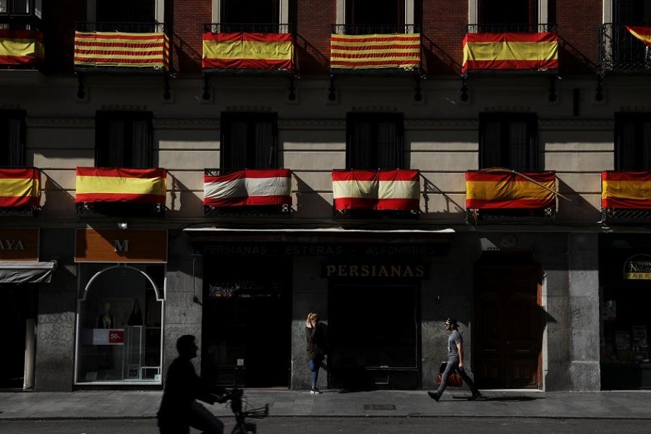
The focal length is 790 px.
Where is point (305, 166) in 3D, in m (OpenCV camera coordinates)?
(-0.49, -1.25, 19.52)

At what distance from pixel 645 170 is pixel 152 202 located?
12.1 m

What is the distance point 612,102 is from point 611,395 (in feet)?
23.3

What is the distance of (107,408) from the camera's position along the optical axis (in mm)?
17062

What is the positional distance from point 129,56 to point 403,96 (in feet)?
22.2

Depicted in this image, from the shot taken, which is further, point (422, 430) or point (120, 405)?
point (120, 405)

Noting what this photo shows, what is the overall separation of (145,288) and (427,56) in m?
9.11

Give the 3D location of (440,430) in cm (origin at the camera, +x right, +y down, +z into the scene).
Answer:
(212, 395, 1457)

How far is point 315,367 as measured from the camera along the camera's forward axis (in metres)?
18.5

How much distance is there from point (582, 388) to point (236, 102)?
1099 centimetres

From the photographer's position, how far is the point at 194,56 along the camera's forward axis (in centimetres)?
1969

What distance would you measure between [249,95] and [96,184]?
14.1ft

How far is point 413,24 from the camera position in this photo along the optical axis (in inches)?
768

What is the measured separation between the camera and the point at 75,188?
19.4 m

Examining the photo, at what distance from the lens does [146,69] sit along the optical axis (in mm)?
18906

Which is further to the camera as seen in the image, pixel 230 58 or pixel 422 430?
pixel 230 58

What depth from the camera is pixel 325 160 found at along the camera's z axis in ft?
64.1

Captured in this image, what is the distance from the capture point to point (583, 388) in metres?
19.1

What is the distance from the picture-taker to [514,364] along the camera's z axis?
1952 cm

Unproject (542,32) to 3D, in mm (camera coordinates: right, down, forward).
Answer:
(5346, -4546, 19344)
